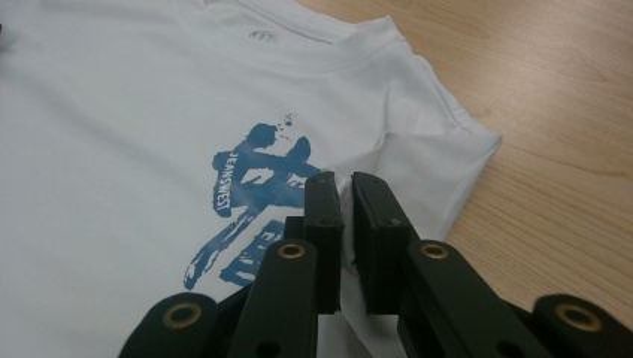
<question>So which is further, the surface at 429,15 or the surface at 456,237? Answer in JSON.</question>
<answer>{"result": "surface at 429,15"}</answer>
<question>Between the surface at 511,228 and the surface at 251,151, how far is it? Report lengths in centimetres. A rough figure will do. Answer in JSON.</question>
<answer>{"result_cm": 12}</answer>
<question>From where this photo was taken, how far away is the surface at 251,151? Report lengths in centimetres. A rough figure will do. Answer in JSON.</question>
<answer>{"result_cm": 15}</answer>
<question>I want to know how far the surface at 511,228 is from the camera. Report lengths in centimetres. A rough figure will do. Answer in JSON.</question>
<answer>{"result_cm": 14}</answer>
